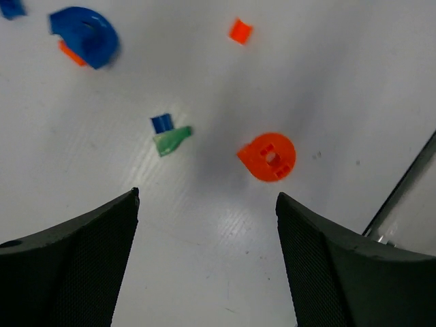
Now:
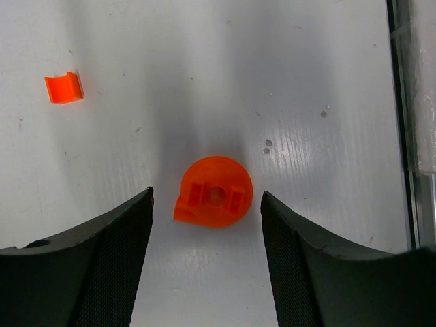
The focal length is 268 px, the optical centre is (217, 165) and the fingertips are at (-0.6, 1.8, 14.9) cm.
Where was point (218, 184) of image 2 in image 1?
[279, 154]
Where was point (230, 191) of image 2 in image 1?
[283, 162]
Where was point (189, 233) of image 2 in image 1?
[240, 172]
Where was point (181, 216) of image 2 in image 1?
[242, 156]
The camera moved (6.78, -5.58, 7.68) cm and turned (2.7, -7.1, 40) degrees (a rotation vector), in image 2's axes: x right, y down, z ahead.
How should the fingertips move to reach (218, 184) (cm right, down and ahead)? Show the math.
Match in image 1: (279, 154)
Lens distortion: small
Corrected for the turn = (279, 154) rotated by (-2.7, 7.1, -40) degrees = (294, 116)
Disparity in x = 294 − 218 = 76 px
Pixels from centre = 294 − 217 = 77 px
Depth = (focal length × move right − pixels from centre × move ahead) / disparity = (268 × 6.78 − 77 × 7.68) / 76 = (1817.04 − 591.36) / 76 = 1225.68 / 76 = 16.1 cm
Right of the camera = (x − centre x) × depth / focal length = (218 − 217) × 16.1 / 268 = 0.1 cm
Down from the camera = (y − centre y) × depth / focal length = (184 − 165) × 16.1 / 268 = 1.1 cm
From the fingertips = (right, down, depth) − fingertips = (0.1, 1.1, 16.1) − (-0.6, 1.8, 14.9) = (0.7, -0.7, 1.2) cm
Between the fingers? maybe
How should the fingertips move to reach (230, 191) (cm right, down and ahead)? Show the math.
Match in image 1: (283, 162)
Lens distortion: small
Corrected for the turn = (283, 162) rotated by (-2.7, 7.1, -40) degrees = (303, 119)
Disparity in x = 303 − 230 = 73 px
Pixels from centre = 303 − 217 = 86 px
Depth = (focal length × move right − pixels from centre × move ahead) / disparity = (268 × 6.78 − 86 × 7.68) / 73 = (1817.04 − 660.48) / 73 = 1156.56 / 73 = 15.8 cm
Right of the camera = (x − centre x) × depth / focal length = (230 − 217) × 15.8 / 268 = 0.8 cm
Down from the camera = (y − centre y) × depth / focal length = (191 − 165) × 15.8 / 268 = 1.5 cm
From the fingertips = (right, down, depth) − fingertips = (0.8, 1.5, 15.8) − (-0.6, 1.8, 14.9) = (1.4, -0.3, 0.9) cm
Between the fingers? maybe
